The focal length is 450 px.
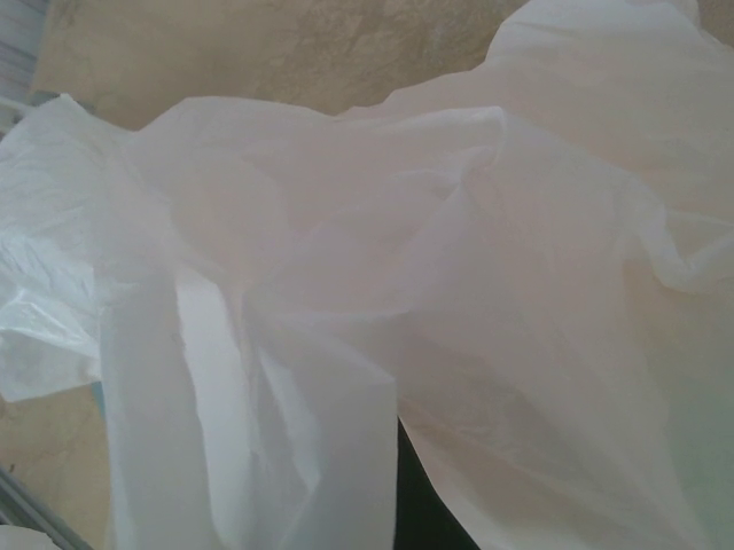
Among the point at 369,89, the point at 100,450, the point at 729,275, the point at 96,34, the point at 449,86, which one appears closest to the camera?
the point at 729,275

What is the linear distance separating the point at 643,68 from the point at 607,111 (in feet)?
0.084

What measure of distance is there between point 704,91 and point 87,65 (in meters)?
0.634

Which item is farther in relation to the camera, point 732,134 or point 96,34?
point 96,34

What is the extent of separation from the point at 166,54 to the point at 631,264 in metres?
0.469

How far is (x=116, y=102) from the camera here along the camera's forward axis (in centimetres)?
50.3

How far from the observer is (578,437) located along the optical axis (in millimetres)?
179

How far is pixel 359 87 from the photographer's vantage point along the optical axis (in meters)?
0.318

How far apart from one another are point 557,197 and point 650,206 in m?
0.038

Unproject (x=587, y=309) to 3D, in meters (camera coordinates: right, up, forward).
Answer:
(0.100, -0.017, 0.201)

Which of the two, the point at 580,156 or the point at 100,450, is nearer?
the point at 580,156

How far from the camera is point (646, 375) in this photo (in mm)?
194

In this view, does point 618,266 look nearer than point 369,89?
Yes

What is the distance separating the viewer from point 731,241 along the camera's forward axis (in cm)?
18.1

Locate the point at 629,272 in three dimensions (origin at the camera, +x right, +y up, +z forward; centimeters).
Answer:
(11.8, 0.0, 20.1)

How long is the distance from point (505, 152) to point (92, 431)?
1.502ft

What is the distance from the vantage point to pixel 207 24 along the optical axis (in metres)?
0.430

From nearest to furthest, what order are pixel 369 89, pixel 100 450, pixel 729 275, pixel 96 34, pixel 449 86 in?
pixel 729 275 < pixel 449 86 < pixel 369 89 < pixel 100 450 < pixel 96 34

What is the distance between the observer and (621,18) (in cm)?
22.1

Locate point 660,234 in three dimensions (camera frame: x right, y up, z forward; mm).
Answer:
(127, 16, 192)

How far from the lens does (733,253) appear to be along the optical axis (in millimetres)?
181

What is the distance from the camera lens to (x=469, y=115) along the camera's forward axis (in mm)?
232

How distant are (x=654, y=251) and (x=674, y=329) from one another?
35 mm
